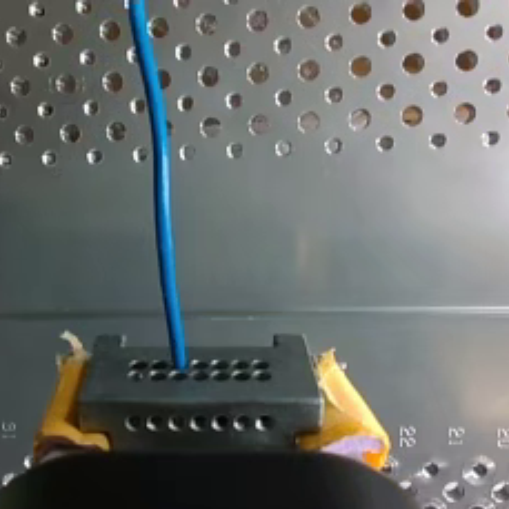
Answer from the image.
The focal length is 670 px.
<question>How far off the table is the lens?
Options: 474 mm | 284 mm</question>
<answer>284 mm</answer>
